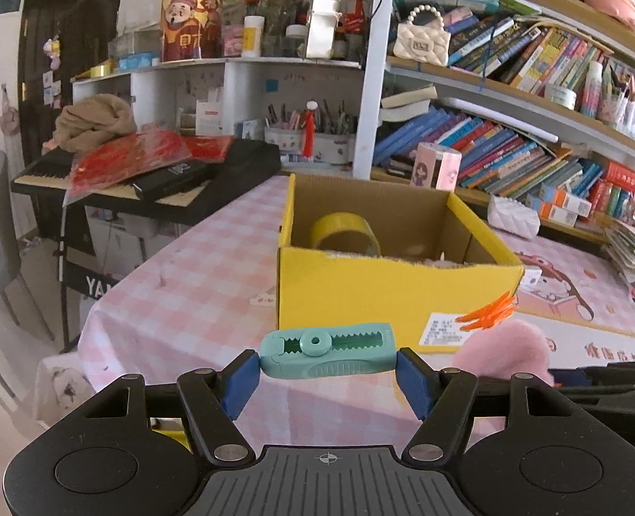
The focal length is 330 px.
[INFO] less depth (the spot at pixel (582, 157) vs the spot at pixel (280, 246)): The spot at pixel (280, 246).
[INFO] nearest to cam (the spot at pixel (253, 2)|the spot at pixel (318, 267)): The spot at pixel (318, 267).
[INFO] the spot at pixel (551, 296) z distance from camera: 45 centimeters.
